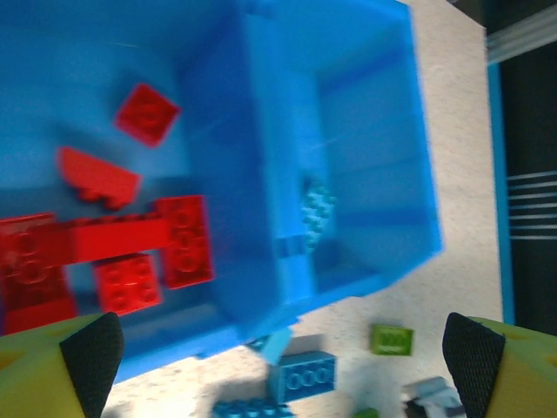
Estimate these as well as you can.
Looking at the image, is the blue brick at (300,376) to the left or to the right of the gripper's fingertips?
right
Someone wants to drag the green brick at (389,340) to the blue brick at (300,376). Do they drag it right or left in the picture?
left
